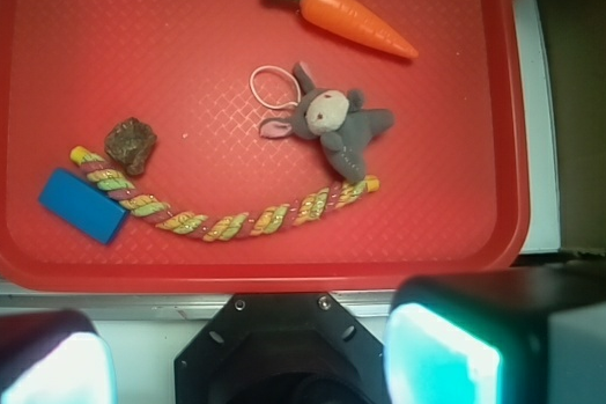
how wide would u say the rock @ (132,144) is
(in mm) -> 33 millimetres
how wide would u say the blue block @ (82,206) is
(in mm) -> 31 millimetres
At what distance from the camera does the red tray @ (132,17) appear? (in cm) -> 29.1 centimetres or so.
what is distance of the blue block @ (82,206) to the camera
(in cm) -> It's about 26.9 centimetres away.
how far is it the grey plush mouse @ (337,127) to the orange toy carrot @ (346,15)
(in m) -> Just about 0.088 metres.
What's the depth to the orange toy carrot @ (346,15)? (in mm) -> Around 272 millimetres.
